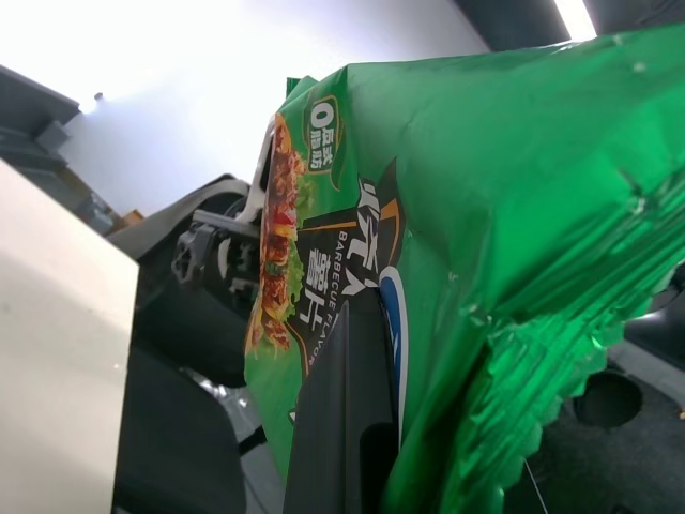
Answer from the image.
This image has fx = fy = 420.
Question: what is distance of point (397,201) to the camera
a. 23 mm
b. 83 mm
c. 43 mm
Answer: b

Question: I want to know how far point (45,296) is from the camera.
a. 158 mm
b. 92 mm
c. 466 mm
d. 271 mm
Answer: c

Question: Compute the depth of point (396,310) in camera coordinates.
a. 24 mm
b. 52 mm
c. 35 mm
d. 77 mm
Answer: d

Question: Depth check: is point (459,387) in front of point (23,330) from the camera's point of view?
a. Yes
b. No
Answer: a

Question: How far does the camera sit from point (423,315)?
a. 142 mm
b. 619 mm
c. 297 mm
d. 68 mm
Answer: d

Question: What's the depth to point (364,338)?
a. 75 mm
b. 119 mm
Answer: a

